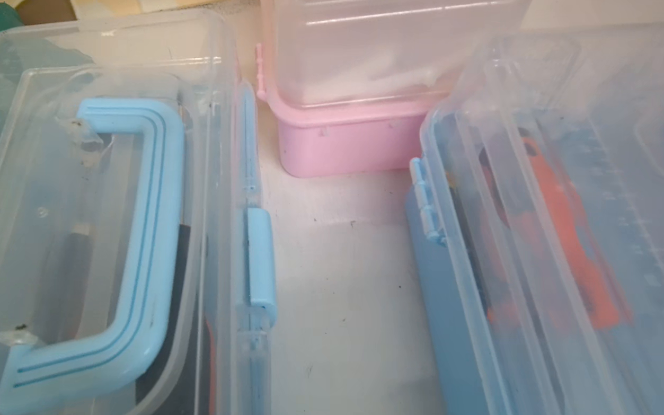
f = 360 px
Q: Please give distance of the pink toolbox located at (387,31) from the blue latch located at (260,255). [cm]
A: 13.5 centimetres
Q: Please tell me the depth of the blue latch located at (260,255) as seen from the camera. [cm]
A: 16.6 centimetres
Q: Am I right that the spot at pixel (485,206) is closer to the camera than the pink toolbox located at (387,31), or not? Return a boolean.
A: true
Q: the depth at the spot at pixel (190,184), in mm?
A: 149 millimetres
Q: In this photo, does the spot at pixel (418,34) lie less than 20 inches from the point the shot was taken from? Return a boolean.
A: true
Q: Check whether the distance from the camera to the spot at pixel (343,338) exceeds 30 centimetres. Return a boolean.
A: false
